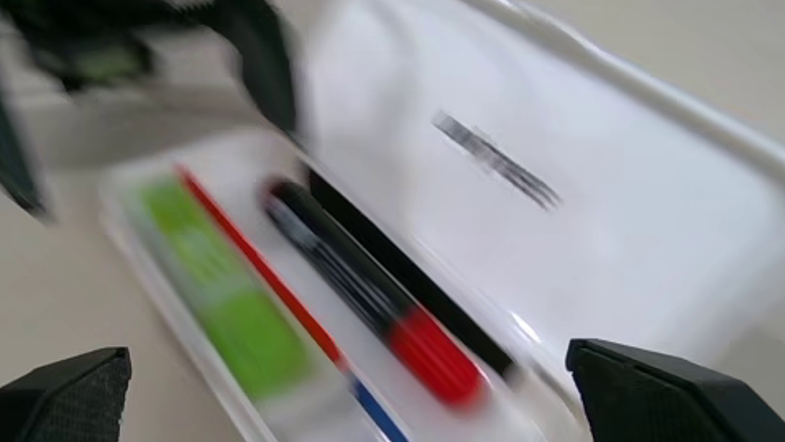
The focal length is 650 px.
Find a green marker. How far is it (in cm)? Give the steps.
Position in the image: (245, 326)
Opposite edges: (186, 303), (245, 264)
Size in pixels = sqrt((245 - 186)^2 + (303 - 264)^2) = 71 px
Real size ≈ 2.7 cm
Depth = focal length * real size / size in pixels = 650 * 2.7 / 71 = 24.7 cm
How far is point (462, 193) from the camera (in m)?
0.24
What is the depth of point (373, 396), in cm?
22.8
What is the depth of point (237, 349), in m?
0.22
